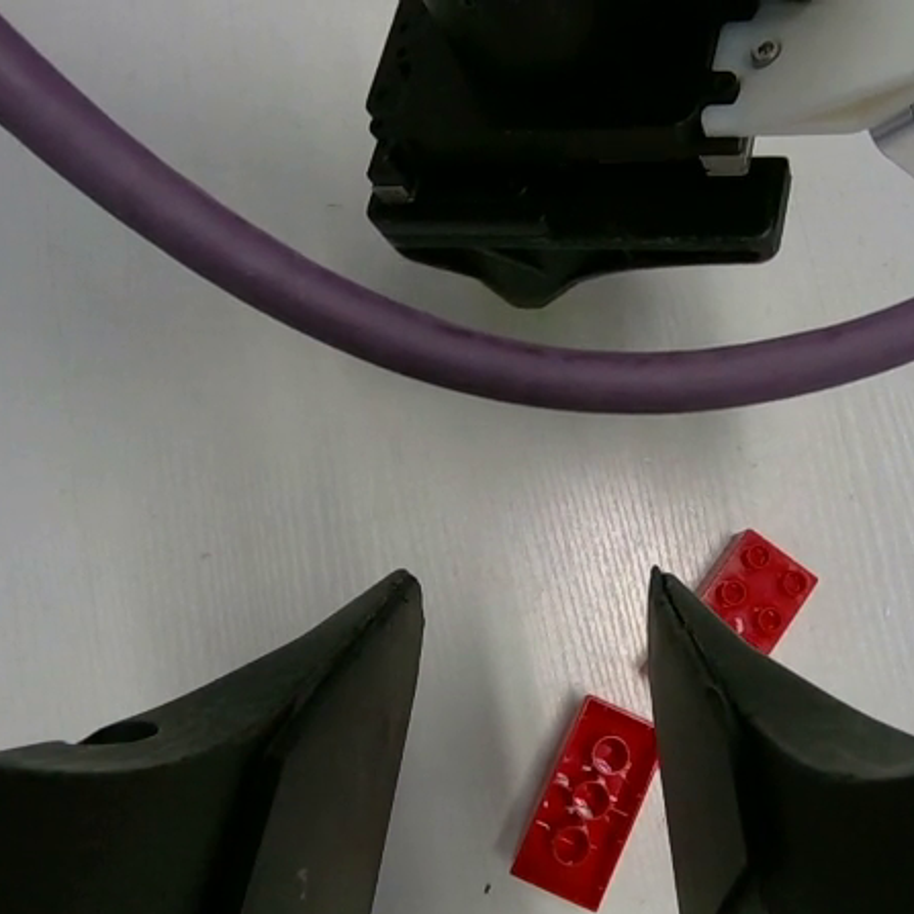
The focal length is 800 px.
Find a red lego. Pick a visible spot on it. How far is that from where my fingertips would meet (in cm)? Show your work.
Where the fingertips would meet: pixel (532, 592), depth ≈ 14.9 cm
Red lego: pixel (600, 778), depth ≈ 27.0 cm
Forward = object depth - fingertip depth = 27.0 - 14.9 = 12.1 cm
Right of the fingertips ≈ 1.7 cm
Down from the fingertips ≈ 7.6 cm
Straight-line distance = √(forward² + right² + down²) = √(12.1² + 1.7² + 7.6²) = 14.4 cm
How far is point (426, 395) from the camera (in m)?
0.308
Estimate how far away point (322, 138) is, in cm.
32.2
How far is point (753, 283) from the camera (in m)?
0.325
